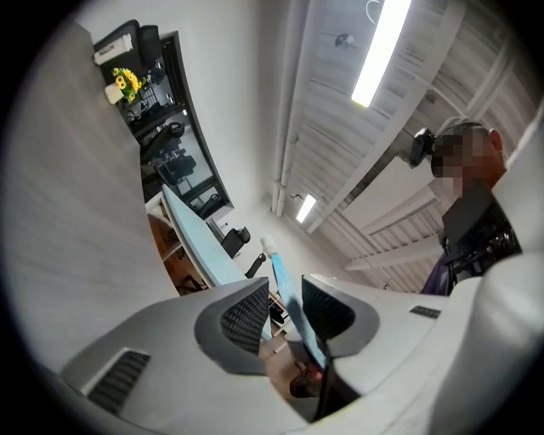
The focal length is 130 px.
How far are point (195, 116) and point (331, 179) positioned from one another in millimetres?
2451

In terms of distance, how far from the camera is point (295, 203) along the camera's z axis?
392.5 cm

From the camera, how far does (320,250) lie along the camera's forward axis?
3.728 meters

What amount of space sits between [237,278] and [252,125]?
7.418 feet

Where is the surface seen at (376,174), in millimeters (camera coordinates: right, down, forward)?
(1393, -551, 1619)

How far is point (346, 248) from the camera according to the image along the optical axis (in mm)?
3390

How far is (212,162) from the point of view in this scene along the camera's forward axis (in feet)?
6.474

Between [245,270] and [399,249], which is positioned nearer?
[399,249]

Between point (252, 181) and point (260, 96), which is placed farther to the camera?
point (252, 181)

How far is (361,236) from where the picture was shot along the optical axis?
264.0cm

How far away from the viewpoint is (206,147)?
1.670 metres

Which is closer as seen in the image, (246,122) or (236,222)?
(246,122)

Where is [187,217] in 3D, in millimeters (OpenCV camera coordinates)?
(-702, 41, 816)

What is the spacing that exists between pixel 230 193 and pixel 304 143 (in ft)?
6.296

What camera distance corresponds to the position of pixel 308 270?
343.8cm

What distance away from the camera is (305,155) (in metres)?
2.466

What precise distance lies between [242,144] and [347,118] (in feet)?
5.747
